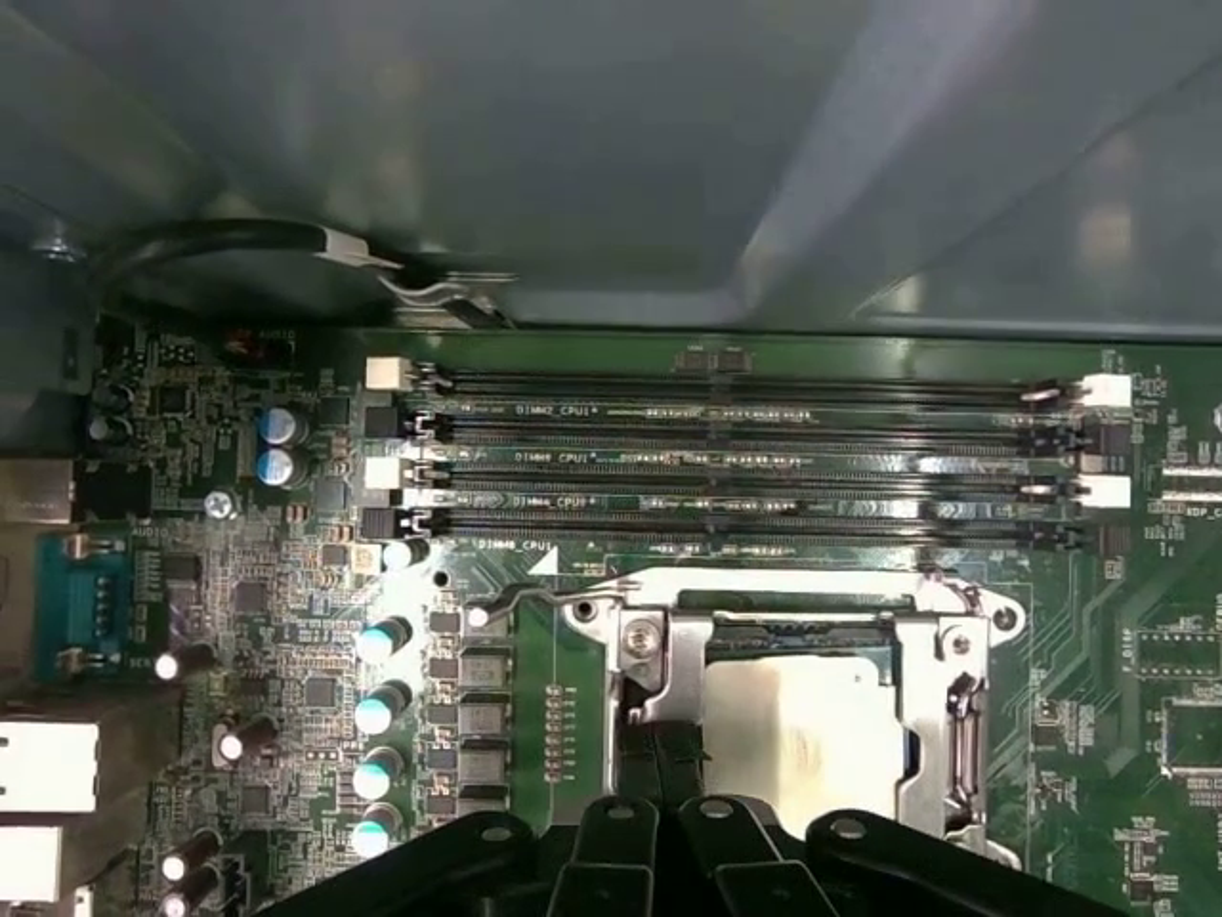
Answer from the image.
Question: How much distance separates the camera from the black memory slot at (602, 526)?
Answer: Roughly 169 millimetres

